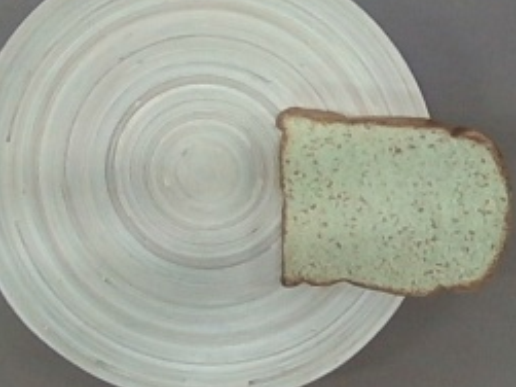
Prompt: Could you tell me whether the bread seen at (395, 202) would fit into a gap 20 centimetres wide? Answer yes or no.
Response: yes

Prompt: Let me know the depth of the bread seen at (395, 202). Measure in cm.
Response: 48.8 centimetres

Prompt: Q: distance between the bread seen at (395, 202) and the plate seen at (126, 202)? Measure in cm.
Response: 17.9 centimetres

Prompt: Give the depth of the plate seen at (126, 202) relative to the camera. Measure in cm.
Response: 53.5 centimetres

